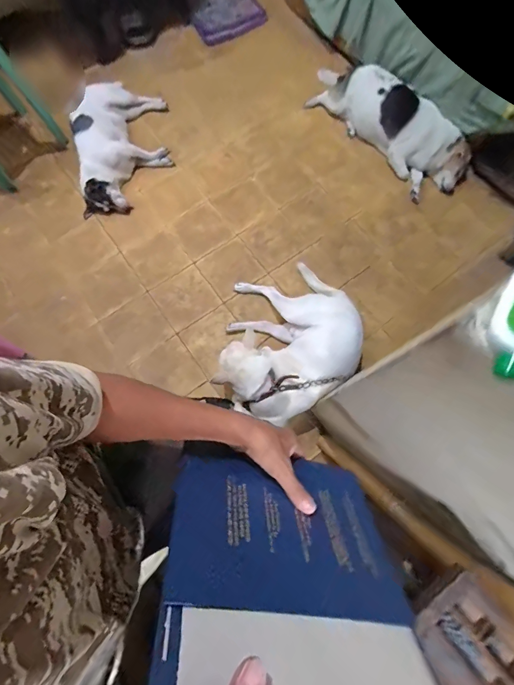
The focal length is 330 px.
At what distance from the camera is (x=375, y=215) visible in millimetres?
1305

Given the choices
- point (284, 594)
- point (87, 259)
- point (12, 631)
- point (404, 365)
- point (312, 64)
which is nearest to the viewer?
point (12, 631)

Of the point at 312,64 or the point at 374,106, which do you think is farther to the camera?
the point at 312,64

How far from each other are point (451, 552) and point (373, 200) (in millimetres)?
1194

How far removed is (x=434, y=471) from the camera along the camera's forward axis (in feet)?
2.079

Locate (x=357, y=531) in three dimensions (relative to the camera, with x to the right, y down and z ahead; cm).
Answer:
(13.5, 25.5, 45.1)

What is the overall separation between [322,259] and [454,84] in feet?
2.494

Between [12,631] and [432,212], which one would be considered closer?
[12,631]

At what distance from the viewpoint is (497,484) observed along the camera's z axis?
0.532 meters

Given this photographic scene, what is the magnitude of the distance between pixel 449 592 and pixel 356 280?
39.12 inches

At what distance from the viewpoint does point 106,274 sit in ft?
4.290

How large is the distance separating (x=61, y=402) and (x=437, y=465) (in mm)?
645

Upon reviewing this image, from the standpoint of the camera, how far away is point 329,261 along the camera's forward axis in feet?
4.223

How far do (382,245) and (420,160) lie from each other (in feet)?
1.234

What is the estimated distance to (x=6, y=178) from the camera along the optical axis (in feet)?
4.458

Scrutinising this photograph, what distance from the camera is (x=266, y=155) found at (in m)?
1.423

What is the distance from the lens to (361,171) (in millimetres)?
1366

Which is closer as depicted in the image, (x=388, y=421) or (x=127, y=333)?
(x=388, y=421)

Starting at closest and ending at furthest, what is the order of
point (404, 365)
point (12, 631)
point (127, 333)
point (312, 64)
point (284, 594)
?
point (12, 631), point (284, 594), point (404, 365), point (127, 333), point (312, 64)

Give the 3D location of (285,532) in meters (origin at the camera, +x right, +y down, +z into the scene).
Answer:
(0.035, 0.232, 0.408)

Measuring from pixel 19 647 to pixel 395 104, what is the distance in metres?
1.662

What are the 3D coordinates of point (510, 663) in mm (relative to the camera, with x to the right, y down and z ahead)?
(322, 407, 424)

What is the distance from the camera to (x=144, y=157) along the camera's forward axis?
136.5 cm
